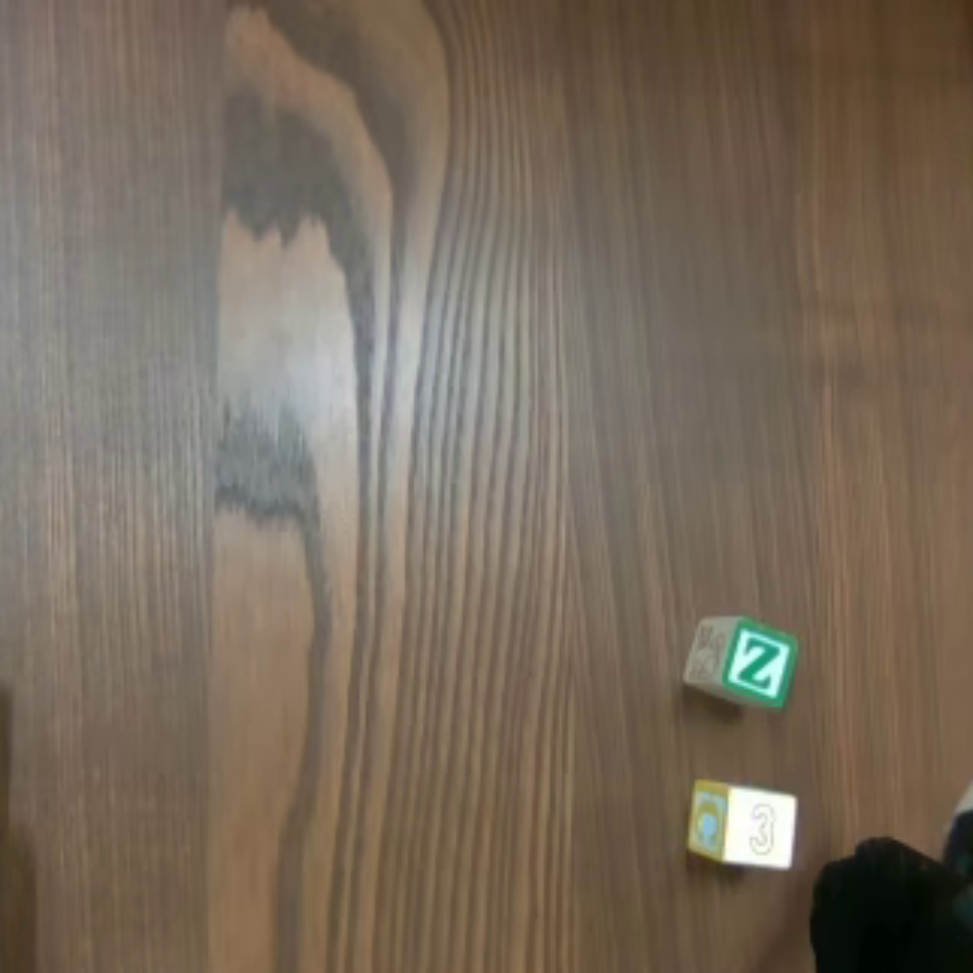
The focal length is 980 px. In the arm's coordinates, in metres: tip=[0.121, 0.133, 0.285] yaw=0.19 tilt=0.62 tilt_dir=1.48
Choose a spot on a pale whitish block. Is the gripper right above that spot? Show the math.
Pale whitish block: pixel (744, 817)
Where the gripper would land: (225, 730)
Gap right in the image ≈ 0.205 m
Gap up in the image ≈ -0.034 m
Image right, in the arm's axes = (cos(yaw), sin(yaw)) = (cos(0.19), sin(0.19)) = (0.982, 0.189)
Image up, in the arm's axes = (-sin(yaw), cos(yaw)) = (-0.189, 0.982)
Move = gap right × image right + gap up × image up = 0.205 × (0.982, 0.189) + (-0.034) × (-0.189, 0.982) = (0.208, 0.005) m
New position = tip + move = (0.121, 0.133) + (0.208, 0.005) = (0.329, 0.138) m
Distance to move = √(0.208² + 0.005²) = 0.208 m
Lined up (within 0.02 m)? 0.208 ≥ 0.02, so no
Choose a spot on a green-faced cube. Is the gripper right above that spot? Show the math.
Green-faced cube: pixel (744, 654)
Where the gripper would land: (225, 730)
Gap right in the image ≈ 0.207 m
Gap up in the image ≈ 0.032 m
Image right, in the arm's axes = (cos(yaw), sin(yaw)) = (cos(0.19), sin(0.19)) = (0.982, 0.189)
Image up, in the arm's axes = (-sin(yaw), cos(yaw)) = (-0.189, 0.982)
Move = gap right × image right + gap up × image up = 0.207 × (0.982, 0.189) + 0.032 × (-0.189, 0.982) = (0.197, 0.071) m
New position = tip + move = (0.121, 0.133) + (0.197, 0.071) = (0.318, 0.204) m
Distance to move = √(0.197² + 0.071²) = 0.209 m
Lined up (within 0.02 m)? 0.209 ≥ 0.02, so no
